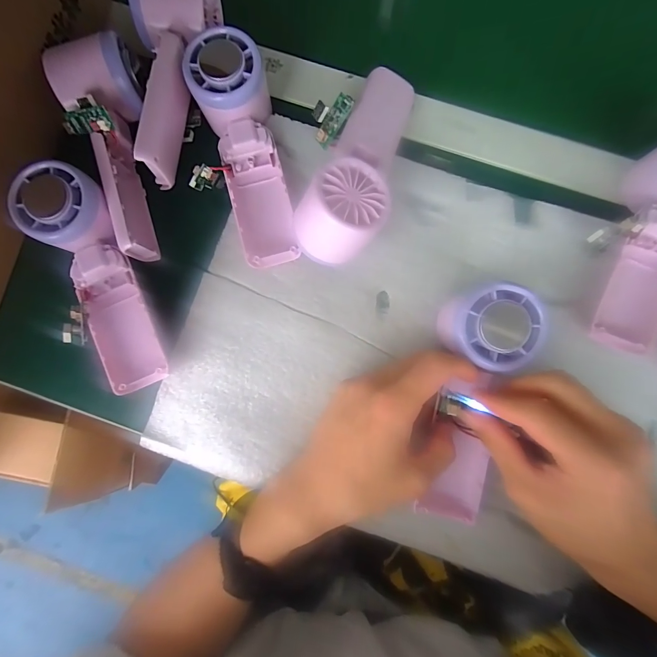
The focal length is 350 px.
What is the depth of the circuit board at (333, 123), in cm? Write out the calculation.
Opposite edges: (349, 95), (322, 146)
True span ≈ 4.4 cm
Apparent span = √((349 − 322)² + (146 − 95)²) = 58 px
Distance = focal length × true span / apparent span = 350 × 4.4 / 58 = 26.6 cm
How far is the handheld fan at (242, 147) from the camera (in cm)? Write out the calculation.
Opposite edges: (213, 27), (272, 266)
True span ≈ 18.9 cm
Apparent span = √((272 − 213)² + (266 − 27)²) = 246 px
Distance = focal length × true span / apparent span = 350 × 18.9 / 246 = 26.9 cm
